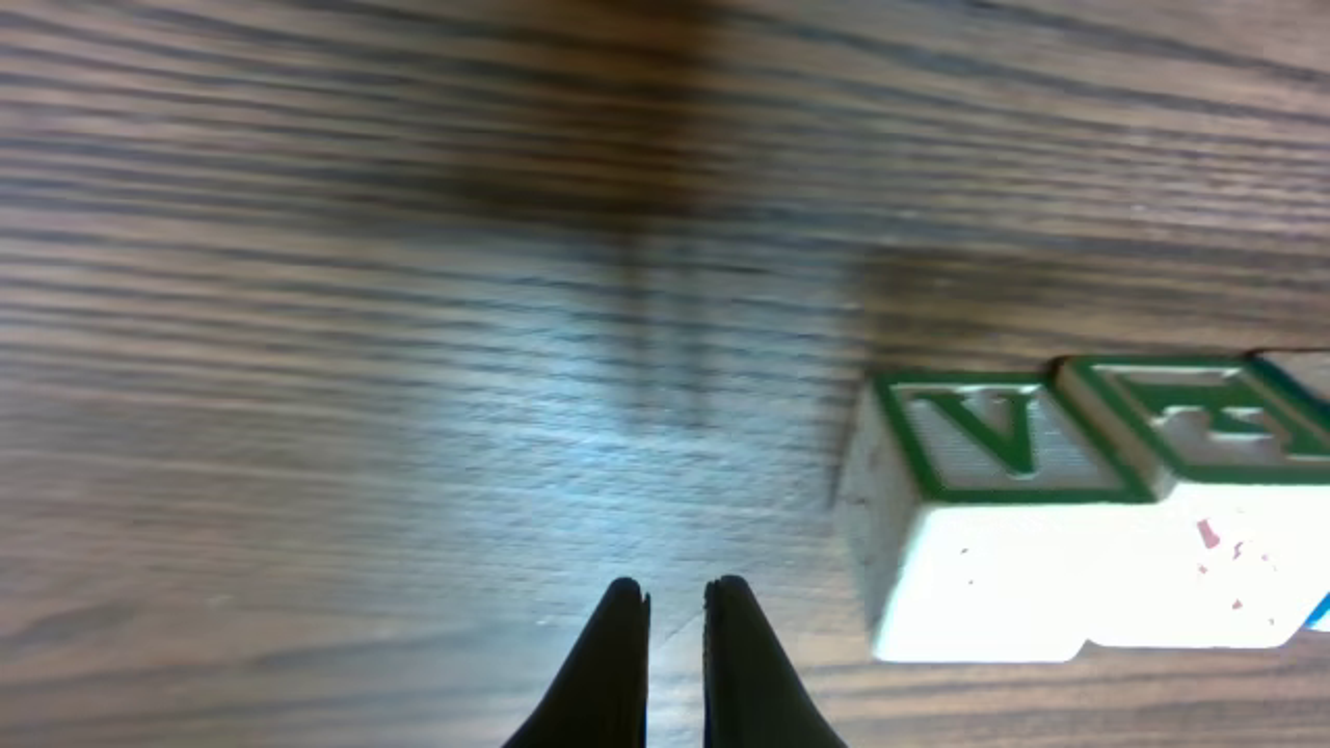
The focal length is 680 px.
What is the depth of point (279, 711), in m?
0.151
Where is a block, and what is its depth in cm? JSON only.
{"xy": [981, 489], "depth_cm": 8.3}
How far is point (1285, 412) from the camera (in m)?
0.091
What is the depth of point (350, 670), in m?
0.143
